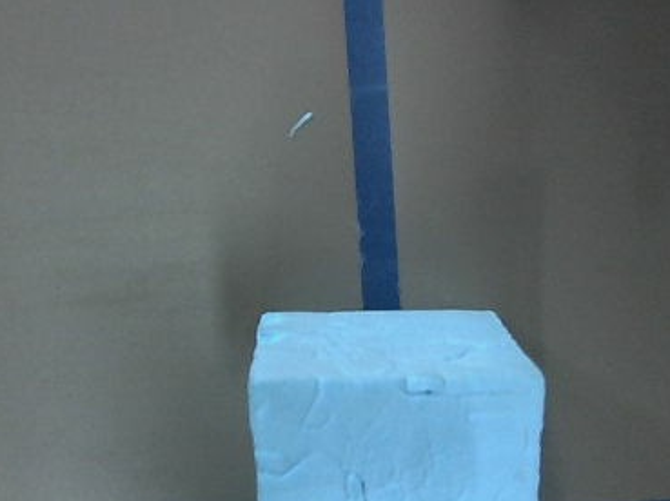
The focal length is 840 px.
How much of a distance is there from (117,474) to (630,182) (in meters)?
0.154

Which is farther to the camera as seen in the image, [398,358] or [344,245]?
[344,245]

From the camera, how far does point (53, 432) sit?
8.79 inches

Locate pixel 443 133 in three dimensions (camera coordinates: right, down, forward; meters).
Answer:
(0.027, -0.030, 0.212)

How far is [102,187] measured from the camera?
0.213 meters

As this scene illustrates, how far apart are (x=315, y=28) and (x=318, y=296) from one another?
0.068 metres

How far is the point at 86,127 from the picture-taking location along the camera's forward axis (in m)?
0.210

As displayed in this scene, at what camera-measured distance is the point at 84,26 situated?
20.6 centimetres

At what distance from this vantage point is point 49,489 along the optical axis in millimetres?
226

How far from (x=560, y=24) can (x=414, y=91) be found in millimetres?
40

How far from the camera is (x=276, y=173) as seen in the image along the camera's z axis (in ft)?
0.698

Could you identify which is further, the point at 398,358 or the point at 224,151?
the point at 224,151

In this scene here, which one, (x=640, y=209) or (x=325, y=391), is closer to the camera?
(x=325, y=391)

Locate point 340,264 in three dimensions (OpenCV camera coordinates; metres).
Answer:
(0.001, 0.003, 0.217)

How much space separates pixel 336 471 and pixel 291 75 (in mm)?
98

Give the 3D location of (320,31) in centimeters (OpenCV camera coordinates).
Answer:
(-0.4, -5.4, 20.7)

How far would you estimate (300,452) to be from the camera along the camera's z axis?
0.164 m

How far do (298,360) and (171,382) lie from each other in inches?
2.40

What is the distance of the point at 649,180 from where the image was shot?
0.703ft

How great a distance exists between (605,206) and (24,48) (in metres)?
0.151

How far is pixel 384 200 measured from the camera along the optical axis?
0.703 ft
